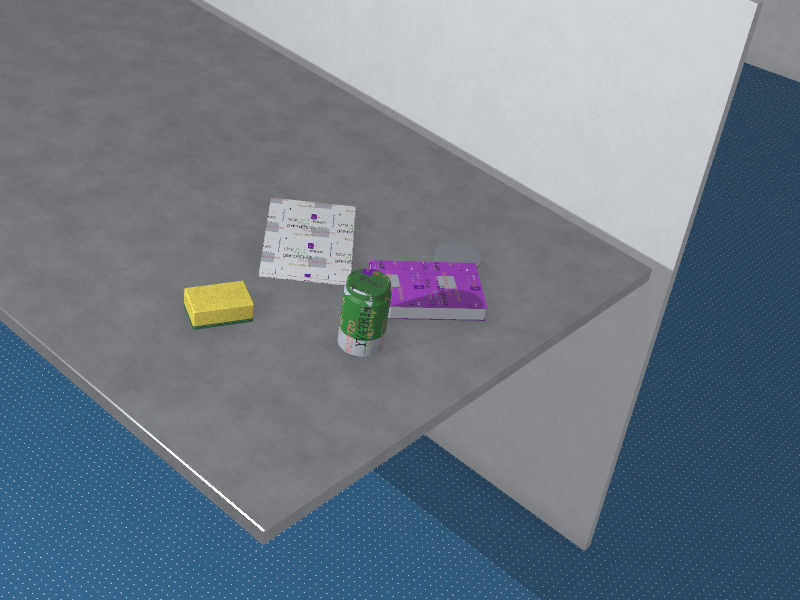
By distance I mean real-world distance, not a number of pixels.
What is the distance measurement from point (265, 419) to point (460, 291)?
444mm

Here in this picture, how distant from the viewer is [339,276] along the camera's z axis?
2201 millimetres

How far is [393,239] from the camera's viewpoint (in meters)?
2.322

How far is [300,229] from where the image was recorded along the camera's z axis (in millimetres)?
2295

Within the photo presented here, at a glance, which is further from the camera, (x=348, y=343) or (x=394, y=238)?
(x=394, y=238)

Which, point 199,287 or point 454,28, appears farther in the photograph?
point 454,28

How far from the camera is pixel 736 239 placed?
397.5cm

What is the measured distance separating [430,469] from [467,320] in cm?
94.5

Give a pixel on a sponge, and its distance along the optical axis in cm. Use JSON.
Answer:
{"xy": [218, 305], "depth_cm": 205.5}

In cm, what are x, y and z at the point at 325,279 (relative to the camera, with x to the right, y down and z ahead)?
(-12.6, -3.5, 219.1)

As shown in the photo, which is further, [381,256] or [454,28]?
[454,28]

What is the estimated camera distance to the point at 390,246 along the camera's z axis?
7.559 ft

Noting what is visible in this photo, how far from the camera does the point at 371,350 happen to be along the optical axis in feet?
6.710

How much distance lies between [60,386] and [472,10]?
136.8cm

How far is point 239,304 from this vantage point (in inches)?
81.26

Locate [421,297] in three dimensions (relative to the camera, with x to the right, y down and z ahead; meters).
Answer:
(0.036, -0.004, 2.155)

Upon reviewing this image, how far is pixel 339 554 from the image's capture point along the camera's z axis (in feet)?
9.182

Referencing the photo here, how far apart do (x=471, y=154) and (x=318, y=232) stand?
1.613 ft

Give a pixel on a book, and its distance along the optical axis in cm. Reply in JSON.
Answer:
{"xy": [433, 290], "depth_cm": 217.4}
